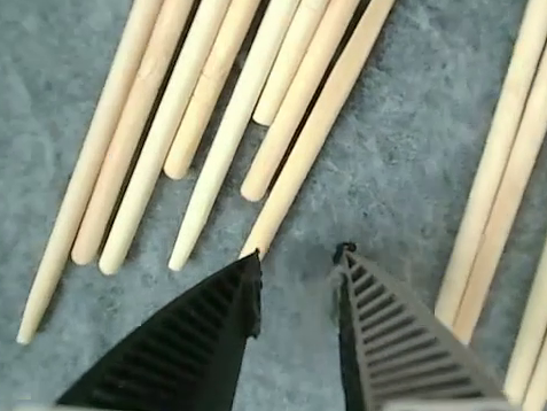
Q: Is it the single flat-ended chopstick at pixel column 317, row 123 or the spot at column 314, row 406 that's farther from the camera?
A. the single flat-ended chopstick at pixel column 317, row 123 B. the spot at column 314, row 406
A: B.
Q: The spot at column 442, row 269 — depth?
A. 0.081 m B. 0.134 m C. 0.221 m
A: B.
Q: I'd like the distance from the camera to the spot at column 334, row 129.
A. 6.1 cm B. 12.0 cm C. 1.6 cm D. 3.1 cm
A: B.
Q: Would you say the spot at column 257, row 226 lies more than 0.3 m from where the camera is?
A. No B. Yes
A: A.
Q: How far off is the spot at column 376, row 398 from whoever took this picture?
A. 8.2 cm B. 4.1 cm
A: A.
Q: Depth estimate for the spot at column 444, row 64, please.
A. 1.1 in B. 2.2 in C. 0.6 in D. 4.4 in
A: D.
